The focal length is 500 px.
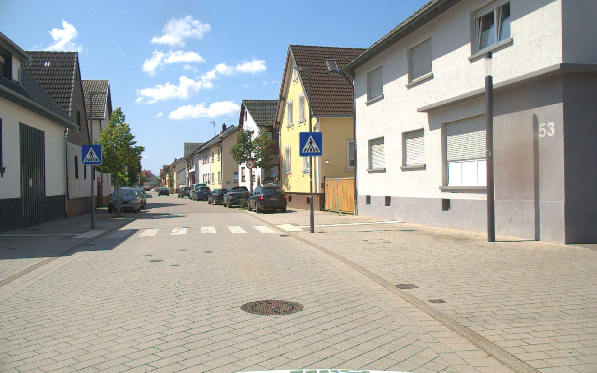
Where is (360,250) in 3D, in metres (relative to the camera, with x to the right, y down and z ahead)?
(1.32, 1.46, 11.54)

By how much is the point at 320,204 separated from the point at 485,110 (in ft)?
50.6

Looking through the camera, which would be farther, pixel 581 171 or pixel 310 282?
pixel 581 171

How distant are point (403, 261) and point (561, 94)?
542 cm

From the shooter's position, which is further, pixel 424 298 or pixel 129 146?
pixel 129 146

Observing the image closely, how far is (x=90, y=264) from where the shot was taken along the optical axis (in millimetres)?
10250

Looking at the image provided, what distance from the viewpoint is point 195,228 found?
18.7m

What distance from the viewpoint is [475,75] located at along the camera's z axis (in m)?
14.5

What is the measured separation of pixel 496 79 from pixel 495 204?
3.24m

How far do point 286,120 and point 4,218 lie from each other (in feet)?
64.3

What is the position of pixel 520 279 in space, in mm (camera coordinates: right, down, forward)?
(3353, 1411, 7733)

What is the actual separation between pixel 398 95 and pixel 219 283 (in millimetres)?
13552

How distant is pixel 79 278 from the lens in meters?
8.59

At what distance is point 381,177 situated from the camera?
2131 cm

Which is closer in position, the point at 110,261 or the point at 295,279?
the point at 295,279

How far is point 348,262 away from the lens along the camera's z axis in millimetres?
9970

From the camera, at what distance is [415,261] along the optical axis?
973cm

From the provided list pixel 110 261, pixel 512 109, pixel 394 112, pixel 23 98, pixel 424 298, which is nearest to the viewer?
pixel 424 298

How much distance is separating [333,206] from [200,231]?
36.4 feet

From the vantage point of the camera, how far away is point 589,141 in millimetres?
11415

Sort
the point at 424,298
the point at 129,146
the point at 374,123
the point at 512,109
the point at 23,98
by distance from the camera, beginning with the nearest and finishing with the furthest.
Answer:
the point at 424,298 < the point at 512,109 < the point at 23,98 < the point at 374,123 < the point at 129,146

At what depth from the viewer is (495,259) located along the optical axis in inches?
380

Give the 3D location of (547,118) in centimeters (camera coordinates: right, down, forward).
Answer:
(574, -146, 1181)
